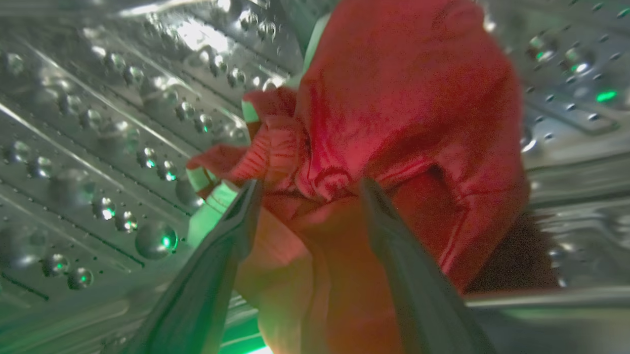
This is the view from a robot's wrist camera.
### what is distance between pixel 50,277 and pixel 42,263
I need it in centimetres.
1.1 centimeters

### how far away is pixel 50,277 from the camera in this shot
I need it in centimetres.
16.2 centimeters

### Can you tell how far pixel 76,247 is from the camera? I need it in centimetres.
17.0 centimeters

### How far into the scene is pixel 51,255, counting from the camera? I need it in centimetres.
16.4 centimeters

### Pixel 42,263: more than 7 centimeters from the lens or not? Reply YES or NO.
YES

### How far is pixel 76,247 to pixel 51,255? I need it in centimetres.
1.5 centimeters

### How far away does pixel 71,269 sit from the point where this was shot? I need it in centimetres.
16.7 centimeters

